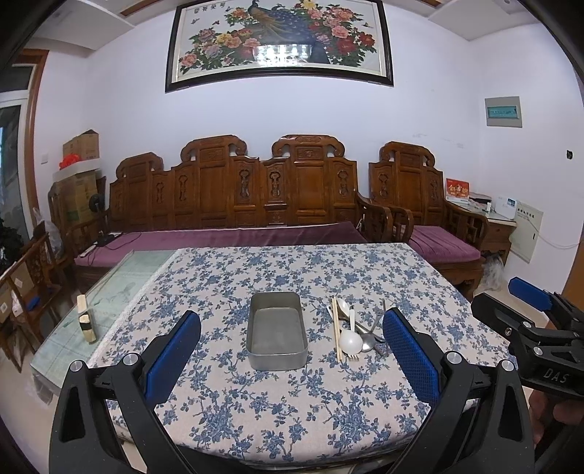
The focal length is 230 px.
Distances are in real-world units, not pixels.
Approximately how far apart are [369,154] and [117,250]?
1.944 m

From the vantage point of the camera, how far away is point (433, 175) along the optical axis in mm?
1520

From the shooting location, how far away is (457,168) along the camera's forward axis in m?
1.492

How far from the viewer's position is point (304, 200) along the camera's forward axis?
1.561m

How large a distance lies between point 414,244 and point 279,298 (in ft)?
3.104

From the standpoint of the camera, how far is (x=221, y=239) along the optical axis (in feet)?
4.417

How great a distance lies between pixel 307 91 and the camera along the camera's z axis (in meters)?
1.344

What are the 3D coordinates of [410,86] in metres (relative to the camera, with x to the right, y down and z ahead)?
(0.977, -1.329, 1.286)

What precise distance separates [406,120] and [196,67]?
170.8 centimetres

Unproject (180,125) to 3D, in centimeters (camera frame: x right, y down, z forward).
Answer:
(-86.0, -95.3, 140.0)

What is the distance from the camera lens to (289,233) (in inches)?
54.93

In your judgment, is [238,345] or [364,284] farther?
[364,284]

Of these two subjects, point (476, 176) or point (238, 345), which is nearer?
point (238, 345)

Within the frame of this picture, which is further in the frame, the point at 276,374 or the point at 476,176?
the point at 476,176

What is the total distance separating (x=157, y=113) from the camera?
1.338 metres

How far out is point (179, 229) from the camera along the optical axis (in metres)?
1.561

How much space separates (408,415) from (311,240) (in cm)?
108.4

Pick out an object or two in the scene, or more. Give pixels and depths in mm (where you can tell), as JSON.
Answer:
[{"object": "dark band", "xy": [86, 321]}, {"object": "blue-flowered tablecloth", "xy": [292, 401], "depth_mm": 338}, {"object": "bare glass", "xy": [120, 288]}, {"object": "armchair", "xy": [431, 218], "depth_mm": 1572}, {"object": "white plastic spoon", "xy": [350, 340], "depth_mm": 446}, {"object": "carved wooden sofa", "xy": [233, 203], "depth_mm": 1550}]
